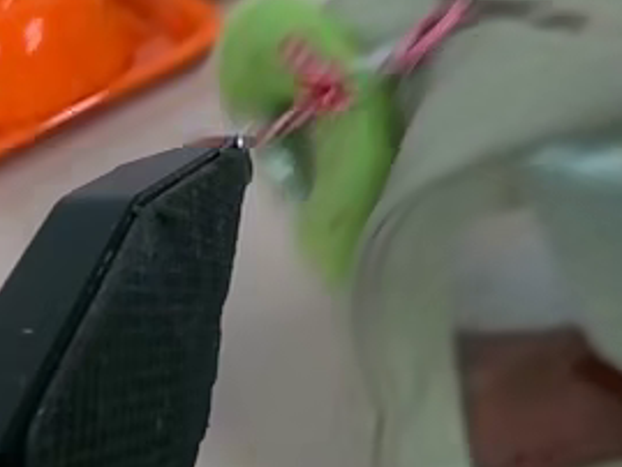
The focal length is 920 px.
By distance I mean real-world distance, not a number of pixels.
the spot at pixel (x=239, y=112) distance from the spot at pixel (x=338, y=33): 35 millimetres.
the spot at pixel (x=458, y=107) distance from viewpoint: 199 millimetres.
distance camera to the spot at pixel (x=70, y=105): 433 millimetres.
